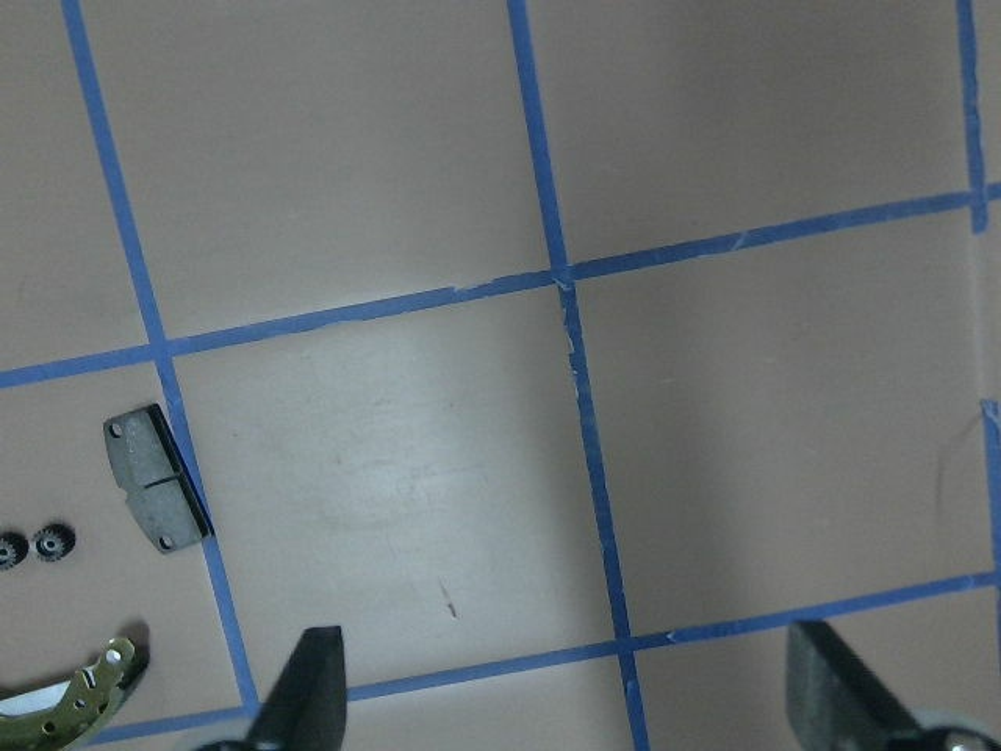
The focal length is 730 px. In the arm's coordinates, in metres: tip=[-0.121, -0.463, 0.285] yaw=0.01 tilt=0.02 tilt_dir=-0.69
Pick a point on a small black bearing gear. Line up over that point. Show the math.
Small black bearing gear: at (53, 540)
Going straight down, the gripper lands at: (521, 415)
Offset right in the image ≈ -0.288 m
Offset up in the image ≈ -0.070 m
Image right, in the arm's axes = (cos(yaw), sin(yaw)) = (cos(0.01), sin(0.01)) = (1.000, 0.010)
Image up, in the arm's axes = (-sin(yaw), cos(yaw)) = (-0.010, 1.000)
Move = offset right * image right + offset up * image up = -0.288 * (1.000, 0.010) + (-0.070) * (-0.010, 1.000) = (-0.287, -0.073) m
Target = tip + move = (-0.121, -0.463) + (-0.287, -0.073) = (-0.408, -0.536) m
Length of the move = sqrt((-0.287)^2 + (-0.073)^2) = 0.296 m
Lined up before the move (within 0.02 m)? 0.296 >= 0.02, so no
